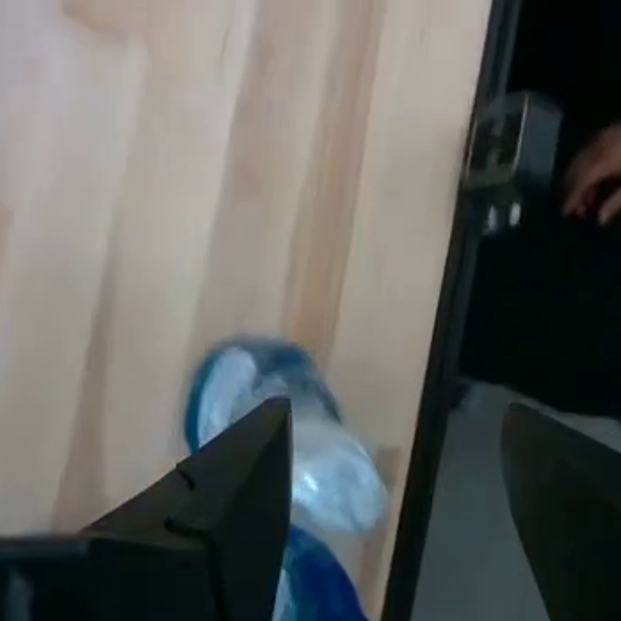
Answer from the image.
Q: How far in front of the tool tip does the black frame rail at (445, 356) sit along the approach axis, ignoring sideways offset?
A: ~25.5 cm
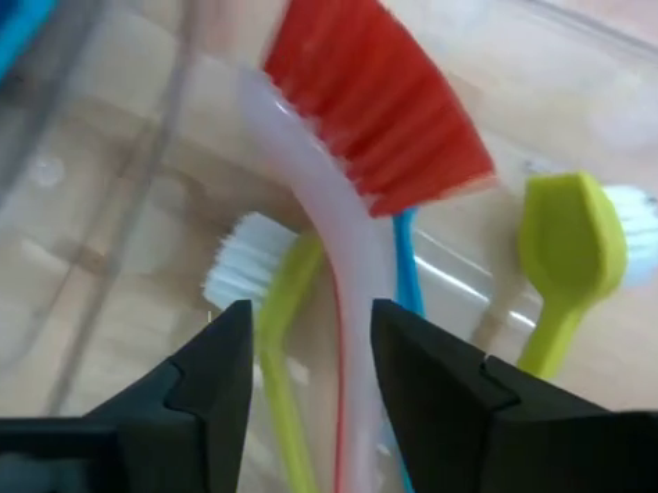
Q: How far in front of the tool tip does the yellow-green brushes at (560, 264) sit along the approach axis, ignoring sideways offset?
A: ~4.4 cm
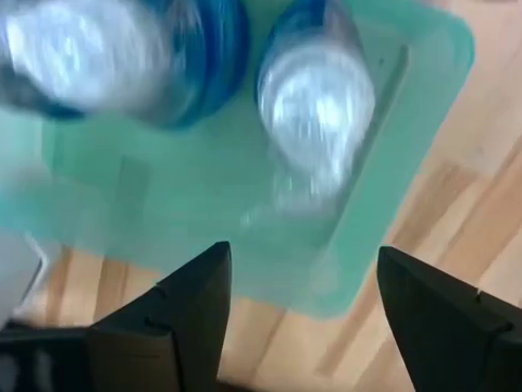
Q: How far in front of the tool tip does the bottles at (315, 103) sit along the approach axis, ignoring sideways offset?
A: ~1.8 cm
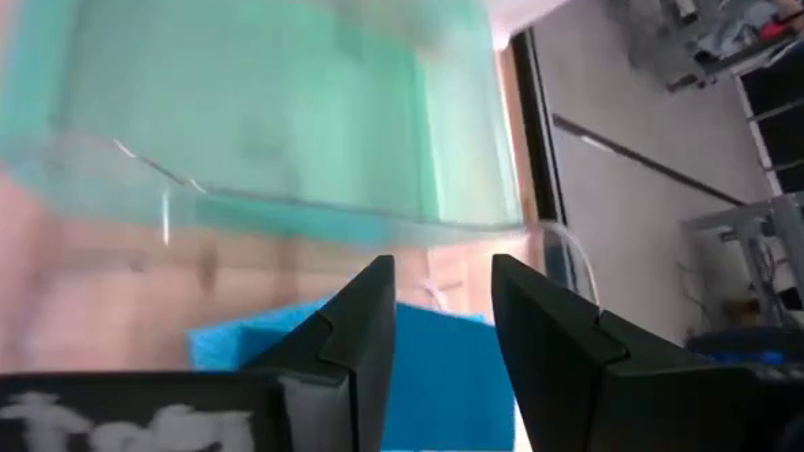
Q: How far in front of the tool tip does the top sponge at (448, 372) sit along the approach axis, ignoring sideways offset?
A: ~8.4 cm
